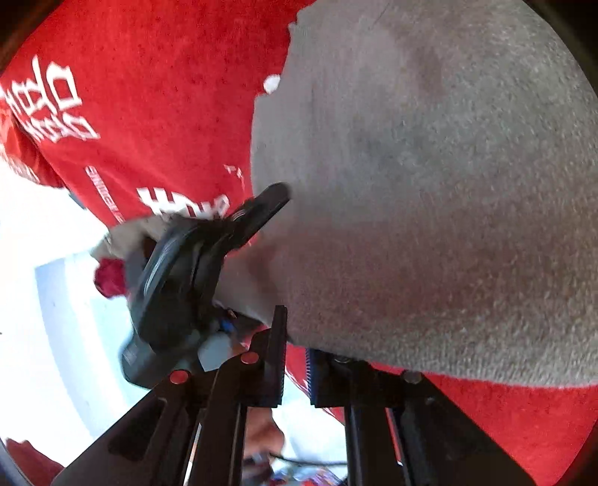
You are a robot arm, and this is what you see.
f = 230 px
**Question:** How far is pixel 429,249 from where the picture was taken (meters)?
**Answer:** 0.088 meters

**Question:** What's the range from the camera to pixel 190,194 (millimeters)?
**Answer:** 546 millimeters

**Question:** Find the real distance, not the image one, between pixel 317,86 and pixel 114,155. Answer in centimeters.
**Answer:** 45.4 centimeters

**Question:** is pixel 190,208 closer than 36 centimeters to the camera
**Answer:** no

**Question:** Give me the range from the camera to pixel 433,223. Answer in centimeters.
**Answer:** 8.6 centimeters

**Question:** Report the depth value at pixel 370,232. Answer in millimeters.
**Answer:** 119 millimeters

